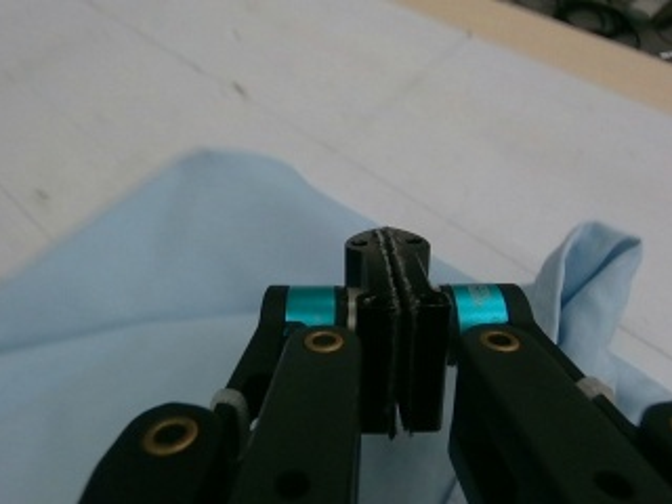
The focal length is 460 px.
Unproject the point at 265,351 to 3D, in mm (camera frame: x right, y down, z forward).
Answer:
(-12, 17, 80)

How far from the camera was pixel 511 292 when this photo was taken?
3.42 inches

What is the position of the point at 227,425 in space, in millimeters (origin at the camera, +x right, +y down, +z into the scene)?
(-15, 24, 63)

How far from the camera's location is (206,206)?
0.217m

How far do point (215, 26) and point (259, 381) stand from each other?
295mm

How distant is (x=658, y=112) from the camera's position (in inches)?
9.47

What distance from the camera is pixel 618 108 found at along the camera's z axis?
0.244 meters

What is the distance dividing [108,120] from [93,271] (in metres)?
0.104

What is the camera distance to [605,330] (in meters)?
0.169

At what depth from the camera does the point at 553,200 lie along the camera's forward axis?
21.2 centimetres

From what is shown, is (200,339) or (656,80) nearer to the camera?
(200,339)

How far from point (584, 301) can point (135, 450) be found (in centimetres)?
17.1

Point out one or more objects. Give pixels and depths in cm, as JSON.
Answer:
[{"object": "cloth", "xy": [152, 316], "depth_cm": 18.5}]

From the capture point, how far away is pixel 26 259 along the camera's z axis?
207 millimetres

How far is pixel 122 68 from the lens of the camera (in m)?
0.284

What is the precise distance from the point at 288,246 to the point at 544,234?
0.114 m

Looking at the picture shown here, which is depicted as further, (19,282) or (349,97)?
(349,97)

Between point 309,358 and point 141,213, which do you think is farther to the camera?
point 141,213
